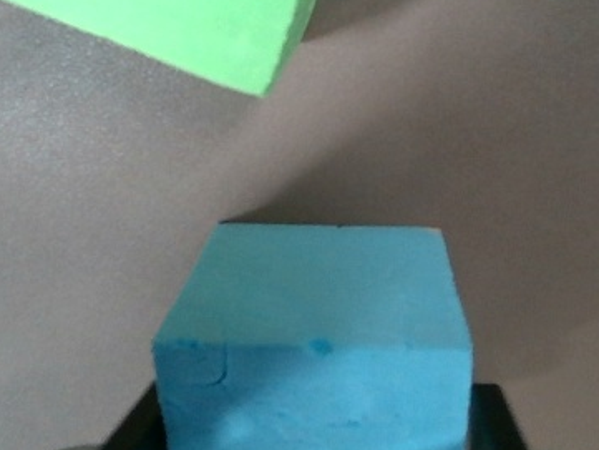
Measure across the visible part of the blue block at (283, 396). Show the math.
Physical size ≈ 5.9 cm
Endpoints: (160, 394), (467, 400)
Apparent size = √((467 − 160)² + (400 − 394)²) = 307 px
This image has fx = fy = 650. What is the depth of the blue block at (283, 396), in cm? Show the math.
Depth = focal length × physical size ÷ apparent size = 650 × 5.9 ÷ 307 = 12.5 cm
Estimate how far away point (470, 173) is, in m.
0.17
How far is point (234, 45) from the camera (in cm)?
10.0
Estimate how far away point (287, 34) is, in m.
0.10
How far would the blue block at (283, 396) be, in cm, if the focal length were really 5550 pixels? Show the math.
Depth = focal length × physical size ÷ apparent size = 5550 × 5.9 ÷ 307 = 106.7 cm
